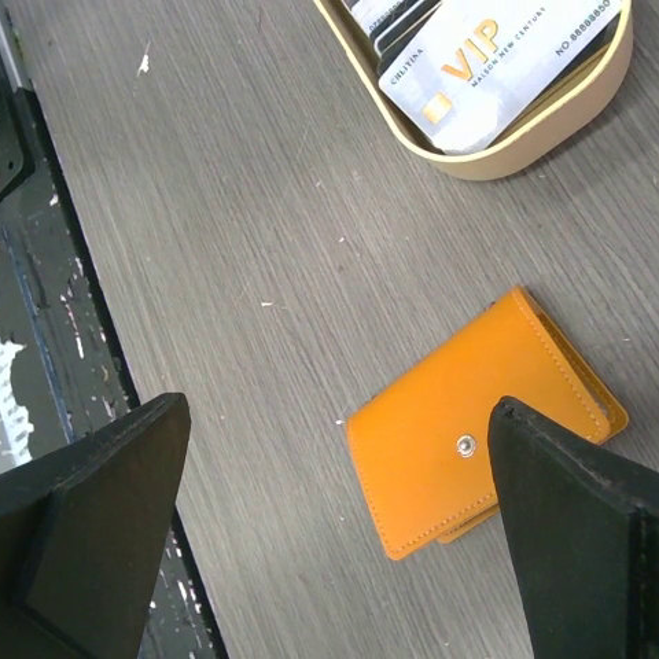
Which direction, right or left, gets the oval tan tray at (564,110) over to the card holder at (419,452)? left
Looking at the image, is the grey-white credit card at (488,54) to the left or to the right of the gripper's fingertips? right
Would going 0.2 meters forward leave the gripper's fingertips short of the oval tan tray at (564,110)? no
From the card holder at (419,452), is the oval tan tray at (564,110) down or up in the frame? up
